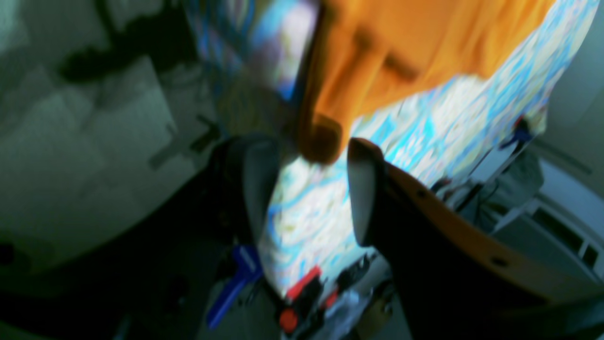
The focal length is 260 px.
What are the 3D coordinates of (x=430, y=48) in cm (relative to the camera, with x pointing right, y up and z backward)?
(8.3, 7.9, -16.7)

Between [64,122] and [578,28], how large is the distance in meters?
1.185

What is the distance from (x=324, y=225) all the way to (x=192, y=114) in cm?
85.1

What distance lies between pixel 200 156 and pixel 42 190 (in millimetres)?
498

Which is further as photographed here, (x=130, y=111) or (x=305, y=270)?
(x=130, y=111)

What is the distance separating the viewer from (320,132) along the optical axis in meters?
0.139

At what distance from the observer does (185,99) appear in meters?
0.900

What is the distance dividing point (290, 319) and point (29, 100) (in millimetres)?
845

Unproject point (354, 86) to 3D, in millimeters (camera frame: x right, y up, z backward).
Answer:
(27, 44, -133)

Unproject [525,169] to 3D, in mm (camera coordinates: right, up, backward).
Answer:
(1828, 13, -2089)

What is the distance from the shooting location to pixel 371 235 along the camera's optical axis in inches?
3.82

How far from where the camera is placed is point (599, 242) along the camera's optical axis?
2346 mm

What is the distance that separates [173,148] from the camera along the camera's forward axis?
3.257 feet

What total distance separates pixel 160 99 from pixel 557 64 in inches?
40.45

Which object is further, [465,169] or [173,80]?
[173,80]

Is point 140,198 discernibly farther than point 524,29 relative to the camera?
Yes

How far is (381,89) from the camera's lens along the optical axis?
0.158 m

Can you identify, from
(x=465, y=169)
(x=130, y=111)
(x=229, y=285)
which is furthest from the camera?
(x=130, y=111)

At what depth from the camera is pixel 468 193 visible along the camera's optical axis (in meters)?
0.926

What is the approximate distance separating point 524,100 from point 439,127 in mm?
391

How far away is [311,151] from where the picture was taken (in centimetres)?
14.7

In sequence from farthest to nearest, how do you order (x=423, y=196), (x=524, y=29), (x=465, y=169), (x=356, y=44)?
1. (x=465, y=169)
2. (x=524, y=29)
3. (x=356, y=44)
4. (x=423, y=196)

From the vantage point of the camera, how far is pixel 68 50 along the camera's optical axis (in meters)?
0.640
